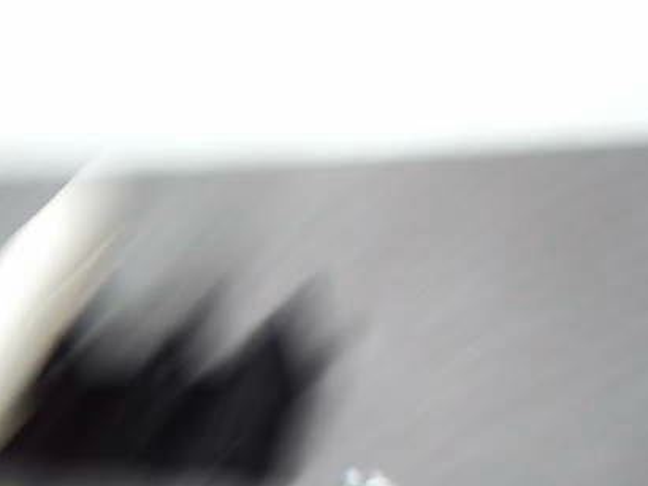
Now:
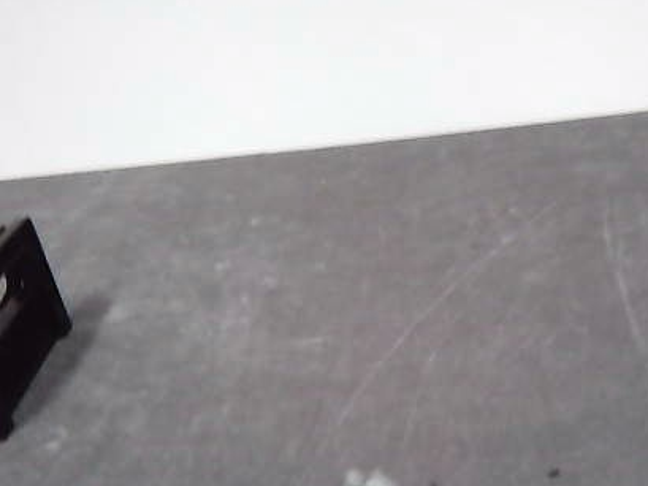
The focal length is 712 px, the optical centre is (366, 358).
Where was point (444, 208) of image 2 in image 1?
out of view
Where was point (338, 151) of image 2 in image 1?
[554, 153]
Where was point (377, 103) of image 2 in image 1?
[603, 108]
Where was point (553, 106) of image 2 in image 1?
out of view
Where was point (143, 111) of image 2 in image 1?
[369, 108]
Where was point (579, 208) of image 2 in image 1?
out of view
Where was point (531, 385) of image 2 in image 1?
out of view
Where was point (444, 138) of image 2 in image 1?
out of view
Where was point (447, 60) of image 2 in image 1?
out of view
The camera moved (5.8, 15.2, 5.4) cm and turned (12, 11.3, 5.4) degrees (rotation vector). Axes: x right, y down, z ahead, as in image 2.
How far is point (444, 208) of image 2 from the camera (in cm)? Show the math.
Match in image 1: out of view, so can't triangulate
Depth ~ 57.8 cm
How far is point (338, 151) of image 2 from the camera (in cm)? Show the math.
Match in image 1: (554, 153)
Lens distortion: small
Corrected for the turn = (554, 153) rotated by (-12, -11.3, -5.4) degrees = (393, 302)
Parallax in y = 302 - 151 = 151 px
Pixels from centre = 302 - 358 = -56 px
Depth = (focal length * move down - pixels from centre * move ahead) / parallax = (712 * 15.2 - (-56) * 5.4) / 151 = (10822.4 - (-302.4)) / 151 = 11124.8 / 151 = 73.7 cm
